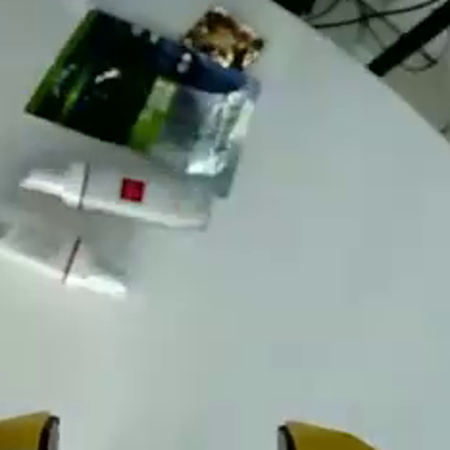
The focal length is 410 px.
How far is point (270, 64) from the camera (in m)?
0.34
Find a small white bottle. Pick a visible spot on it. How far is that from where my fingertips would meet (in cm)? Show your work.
Where the fingertips would meet: pixel (204, 403), depth ≈ 12.8 cm
Small white bottle: pixel (149, 197), depth ≈ 25.2 cm
Ahead = object depth - fingertip depth = 25.2 - 12.8 = 12.4 cm
Right of the fingertips ≈ -2.5 cm
Down from the fingertips ≈ -8.0 cm
Straight-line distance = √(ahead² + right² + down²) = √(12.4² + (-2.5)² + (-8.0)²) = 15.0 cm
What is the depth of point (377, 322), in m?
0.32
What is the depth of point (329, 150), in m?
0.34
